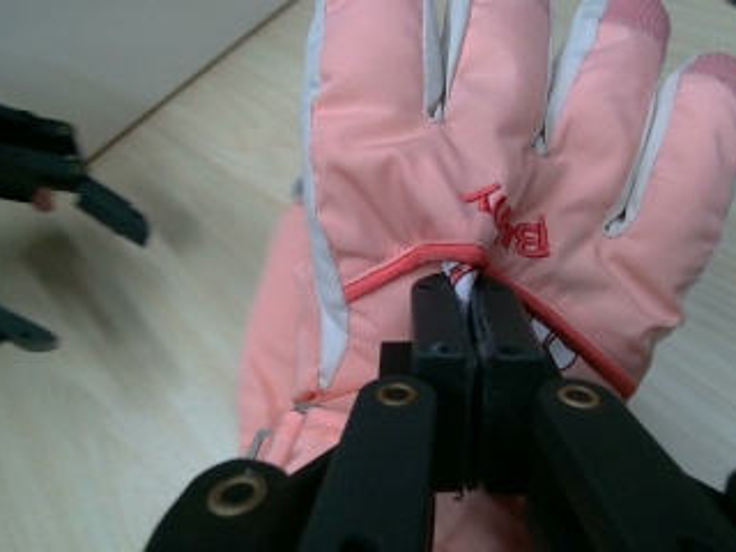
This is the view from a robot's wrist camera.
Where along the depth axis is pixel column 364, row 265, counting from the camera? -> 11.4 centimeters
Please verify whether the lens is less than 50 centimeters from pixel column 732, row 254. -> Yes
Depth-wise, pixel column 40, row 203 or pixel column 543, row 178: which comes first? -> Pixel column 543, row 178
